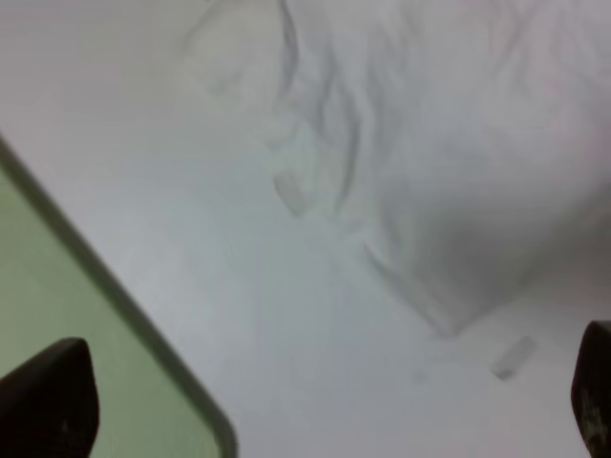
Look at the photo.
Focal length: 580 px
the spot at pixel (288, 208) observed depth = 0.345 m
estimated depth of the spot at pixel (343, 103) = 0.341 m
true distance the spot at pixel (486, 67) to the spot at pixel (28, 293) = 0.302 m
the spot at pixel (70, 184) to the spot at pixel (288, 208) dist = 0.134 m
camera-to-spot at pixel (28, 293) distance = 0.356 m
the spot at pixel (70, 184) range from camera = 0.355 m
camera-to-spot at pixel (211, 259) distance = 0.349 m
